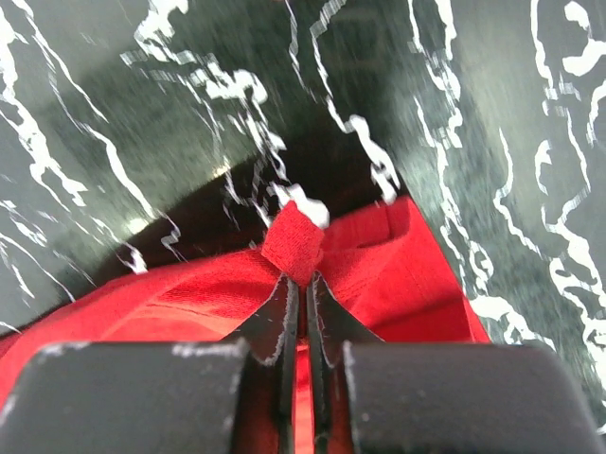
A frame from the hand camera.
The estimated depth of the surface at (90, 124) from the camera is 21.5 cm.
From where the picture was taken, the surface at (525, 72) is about 18.2 cm away.
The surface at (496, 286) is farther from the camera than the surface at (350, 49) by 5.5 cm.
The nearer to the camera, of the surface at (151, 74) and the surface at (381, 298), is the surface at (151, 74).
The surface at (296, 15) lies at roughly 18.0 cm from the camera.
